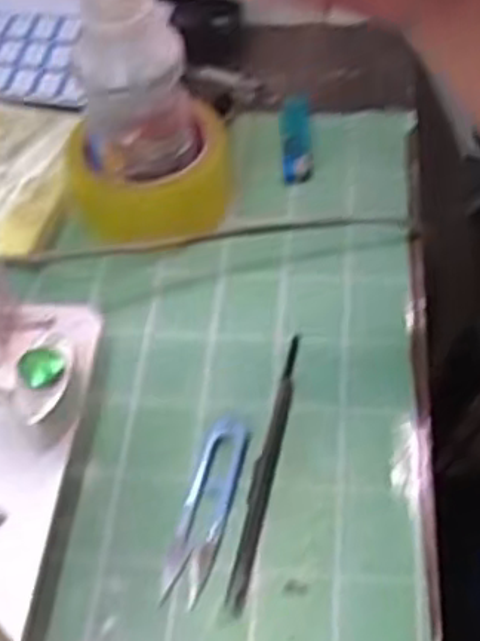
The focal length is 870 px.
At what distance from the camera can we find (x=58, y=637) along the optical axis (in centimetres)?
39.5

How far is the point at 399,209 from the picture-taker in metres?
0.556

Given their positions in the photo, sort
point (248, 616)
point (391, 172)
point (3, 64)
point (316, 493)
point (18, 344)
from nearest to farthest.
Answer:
point (248, 616) < point (316, 493) < point (18, 344) < point (391, 172) < point (3, 64)

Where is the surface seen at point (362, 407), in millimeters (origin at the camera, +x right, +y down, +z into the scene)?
(66, 47, 467)

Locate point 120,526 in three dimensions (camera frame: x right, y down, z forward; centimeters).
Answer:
(-6.0, 10.3, 42.9)

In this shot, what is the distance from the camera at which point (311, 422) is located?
461 millimetres

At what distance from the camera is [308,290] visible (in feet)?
1.720

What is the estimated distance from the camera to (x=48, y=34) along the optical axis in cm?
64.9

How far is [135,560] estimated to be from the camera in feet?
1.371

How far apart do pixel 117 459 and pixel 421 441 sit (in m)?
0.159

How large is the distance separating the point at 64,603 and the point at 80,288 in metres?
0.203

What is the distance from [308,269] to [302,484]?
0.151 m

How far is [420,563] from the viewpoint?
0.411m

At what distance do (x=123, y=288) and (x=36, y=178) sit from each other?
0.106 m

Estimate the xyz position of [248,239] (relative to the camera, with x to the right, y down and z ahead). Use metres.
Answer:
(0.005, -0.049, 0.537)

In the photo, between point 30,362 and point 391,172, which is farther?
point 391,172

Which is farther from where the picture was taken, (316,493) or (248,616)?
(316,493)

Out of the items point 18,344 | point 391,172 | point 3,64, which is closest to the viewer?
point 18,344

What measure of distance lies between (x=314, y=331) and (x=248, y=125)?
0.643 feet

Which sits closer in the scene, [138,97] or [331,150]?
[138,97]

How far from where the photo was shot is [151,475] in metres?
0.444

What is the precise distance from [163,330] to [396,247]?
6.06 inches

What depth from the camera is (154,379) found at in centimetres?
48.7
